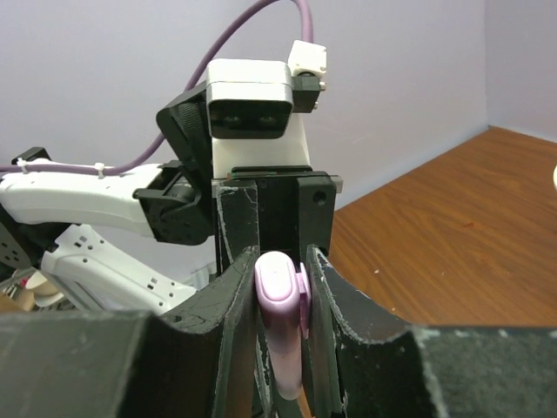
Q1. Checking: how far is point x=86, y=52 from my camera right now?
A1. around 549 mm

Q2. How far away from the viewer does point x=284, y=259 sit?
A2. around 118 mm

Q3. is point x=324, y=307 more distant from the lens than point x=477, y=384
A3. yes

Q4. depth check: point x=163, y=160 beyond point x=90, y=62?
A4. yes

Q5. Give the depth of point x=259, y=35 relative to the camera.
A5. around 620 mm

